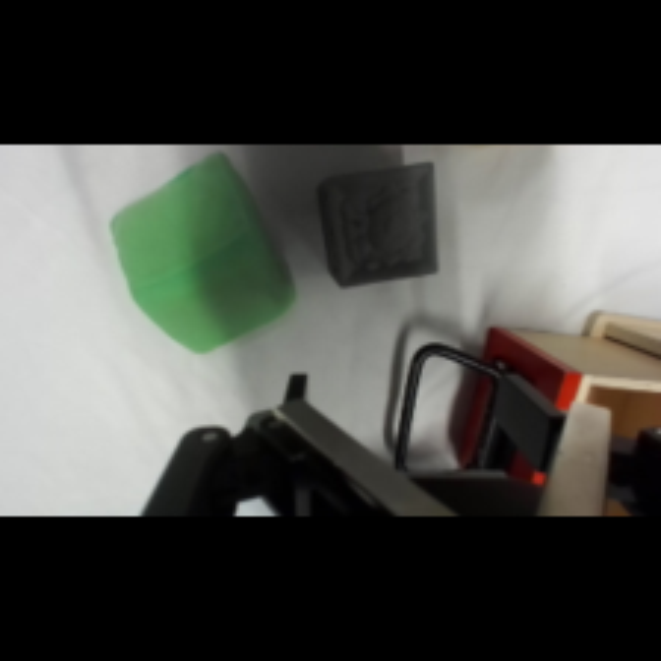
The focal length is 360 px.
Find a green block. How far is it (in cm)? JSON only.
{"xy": [196, 255], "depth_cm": 19.1}
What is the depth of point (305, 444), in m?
0.10
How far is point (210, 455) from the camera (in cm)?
9.3
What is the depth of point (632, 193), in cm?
25.2
